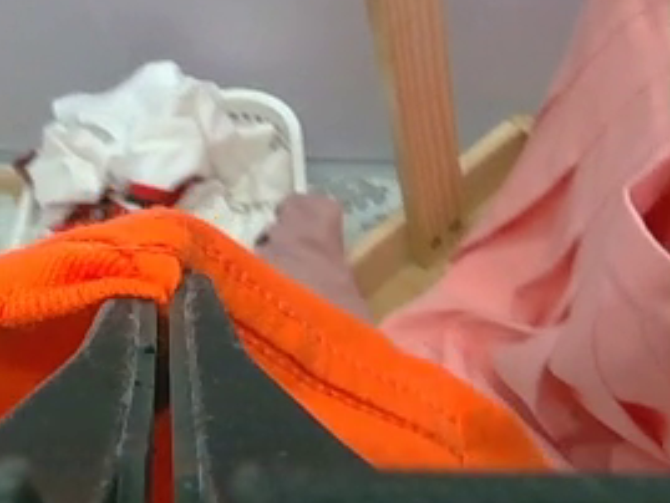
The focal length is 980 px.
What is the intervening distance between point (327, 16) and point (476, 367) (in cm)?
31.3

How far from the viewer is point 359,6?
78.3 centimetres

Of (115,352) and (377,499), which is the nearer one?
(377,499)

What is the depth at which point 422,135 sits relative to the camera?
69.0 centimetres

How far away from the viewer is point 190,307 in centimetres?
12.3

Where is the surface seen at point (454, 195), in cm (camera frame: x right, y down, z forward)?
(8.8, -4.3, 76.3)

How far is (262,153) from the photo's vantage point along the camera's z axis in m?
0.778

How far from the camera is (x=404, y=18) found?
0.603 m

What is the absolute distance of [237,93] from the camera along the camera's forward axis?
2.675 feet

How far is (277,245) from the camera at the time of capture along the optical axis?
678 millimetres

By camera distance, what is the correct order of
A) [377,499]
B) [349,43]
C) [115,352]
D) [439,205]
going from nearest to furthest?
[377,499], [115,352], [439,205], [349,43]

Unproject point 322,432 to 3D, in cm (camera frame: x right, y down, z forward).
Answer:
(-0.1, 1.6, 9.0)

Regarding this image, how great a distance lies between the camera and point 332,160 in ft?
2.959

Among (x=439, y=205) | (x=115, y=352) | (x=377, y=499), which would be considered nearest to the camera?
(x=377, y=499)

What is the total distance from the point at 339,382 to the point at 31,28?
2.563ft

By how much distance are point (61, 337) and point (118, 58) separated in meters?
0.773

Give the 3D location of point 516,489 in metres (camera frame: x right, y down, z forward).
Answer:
(0.006, 0.008, 0.036)

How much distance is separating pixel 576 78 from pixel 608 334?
220 mm

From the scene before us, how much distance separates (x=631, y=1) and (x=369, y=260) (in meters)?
0.288

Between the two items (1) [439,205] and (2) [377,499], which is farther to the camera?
(1) [439,205]

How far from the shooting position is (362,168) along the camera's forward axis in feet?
2.857

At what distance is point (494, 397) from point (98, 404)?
1.876 ft
